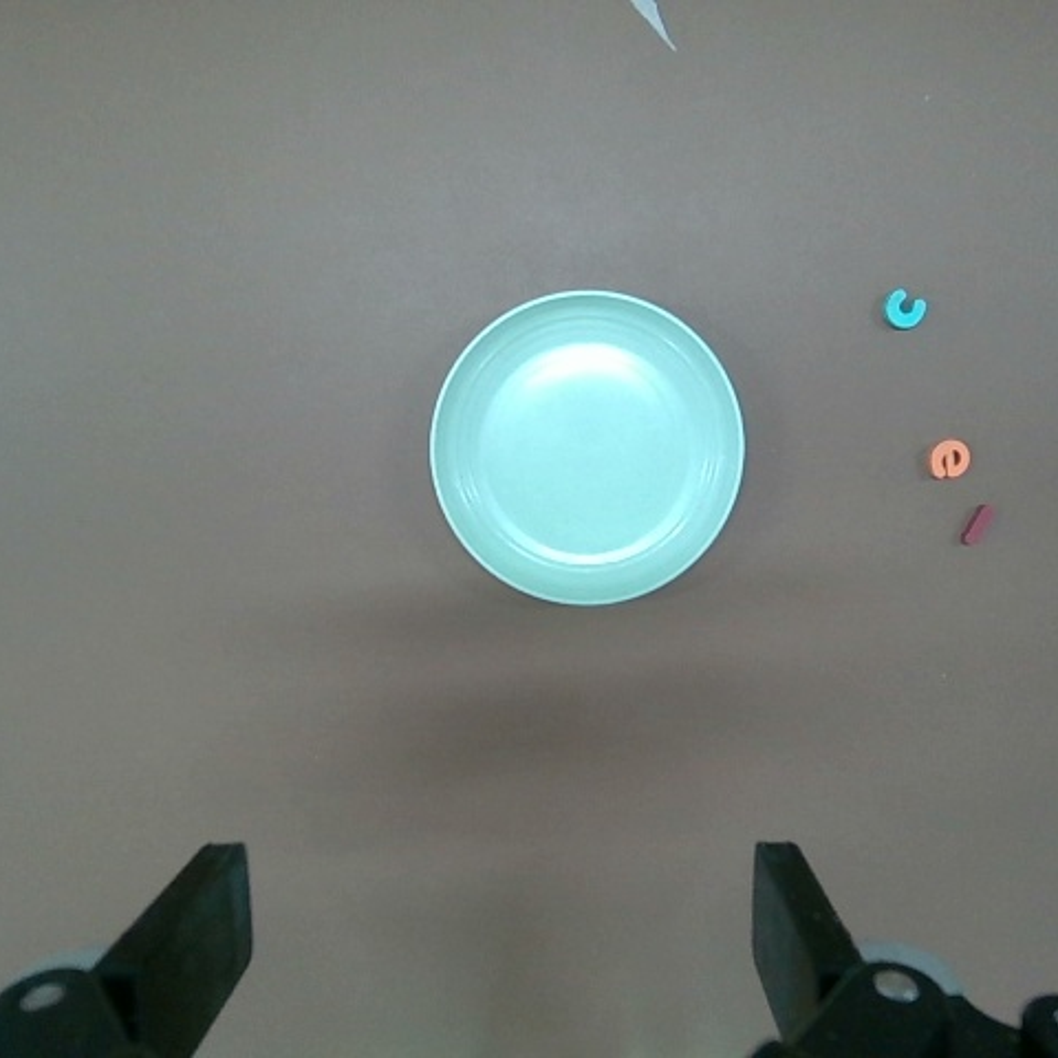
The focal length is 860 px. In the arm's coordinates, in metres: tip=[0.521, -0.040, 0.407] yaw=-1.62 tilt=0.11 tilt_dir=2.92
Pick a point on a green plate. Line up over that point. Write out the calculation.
Green plate: at (587, 446)
Where the gripper would land: (553, 513)
Error right in the picture ~ 0.022 m
Error up in the picture ~ 0.043 m
Picture right, in the arm's axes = (cos(yaw), sin(yaw)) = (cos(-1.62), sin(-1.62)) = (-0.049, -0.999)
Picture up, in the arm's axes = (-sin(yaw), cos(yaw)) = (0.999, -0.049)
Move = error right * picture right + error up * picture up = 0.022 * (-0.049, -0.999) + 0.043 * (0.999, -0.049) = (0.042, -0.024) m
Goal = tip + move = (0.521, -0.040) + (0.042, -0.024) = (0.563, -0.064) m
Length of the move = sqrt(0.042**2 + (-0.024)**2) = 0.048 m
Lined up before moving (within 0.02 m)? 0.048 >= 0.02, so no
